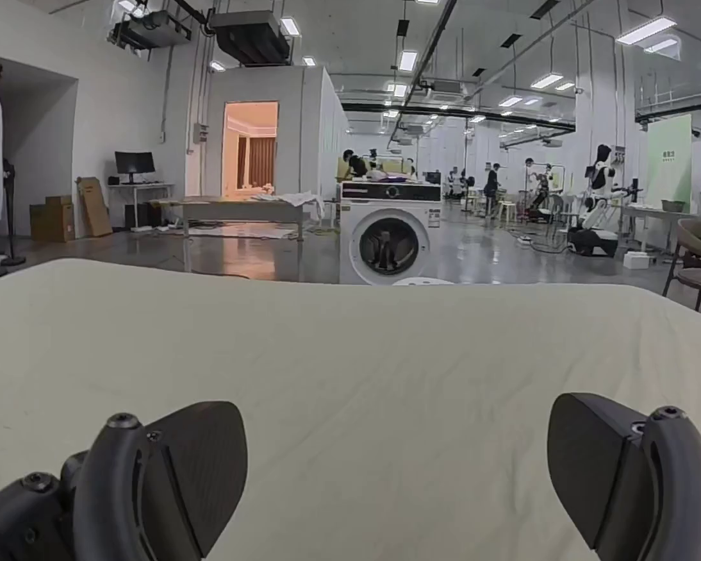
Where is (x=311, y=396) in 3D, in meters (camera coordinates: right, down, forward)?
(-0.055, 0.155, 0.476)

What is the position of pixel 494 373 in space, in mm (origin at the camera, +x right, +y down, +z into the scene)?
(215, 147, 516)

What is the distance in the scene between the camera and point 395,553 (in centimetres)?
24.8

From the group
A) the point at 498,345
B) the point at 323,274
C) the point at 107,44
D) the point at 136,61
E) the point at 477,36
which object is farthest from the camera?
the point at 477,36

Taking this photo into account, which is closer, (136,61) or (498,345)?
(498,345)

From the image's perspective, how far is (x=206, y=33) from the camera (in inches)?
207.60

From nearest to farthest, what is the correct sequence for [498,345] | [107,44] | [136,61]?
[498,345] → [107,44] → [136,61]

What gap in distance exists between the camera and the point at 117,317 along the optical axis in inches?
26.77

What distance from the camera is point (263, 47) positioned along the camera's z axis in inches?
211.38

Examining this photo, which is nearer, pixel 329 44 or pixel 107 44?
pixel 107 44

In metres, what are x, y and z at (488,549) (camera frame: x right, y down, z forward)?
(0.104, 0.231, 0.239)

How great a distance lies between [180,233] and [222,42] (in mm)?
3260

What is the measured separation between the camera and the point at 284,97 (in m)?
6.397

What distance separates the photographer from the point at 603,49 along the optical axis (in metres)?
4.977

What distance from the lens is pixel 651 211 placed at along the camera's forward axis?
3.639 m

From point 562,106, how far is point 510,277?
21.540 feet

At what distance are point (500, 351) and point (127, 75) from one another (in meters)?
6.919

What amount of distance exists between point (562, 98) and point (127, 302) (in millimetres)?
9312

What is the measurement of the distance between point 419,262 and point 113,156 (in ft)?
18.262

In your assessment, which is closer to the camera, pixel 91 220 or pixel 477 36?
pixel 91 220

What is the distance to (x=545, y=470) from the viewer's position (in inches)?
12.38

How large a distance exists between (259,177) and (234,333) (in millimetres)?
7068

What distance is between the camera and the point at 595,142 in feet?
18.178
